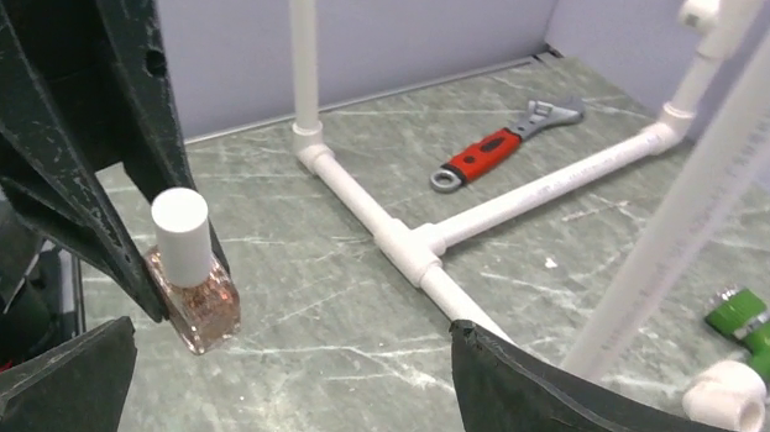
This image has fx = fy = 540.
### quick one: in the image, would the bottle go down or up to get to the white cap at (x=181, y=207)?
up

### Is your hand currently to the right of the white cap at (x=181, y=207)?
yes

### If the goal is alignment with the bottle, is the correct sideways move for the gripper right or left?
left

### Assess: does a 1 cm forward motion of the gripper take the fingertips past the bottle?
no

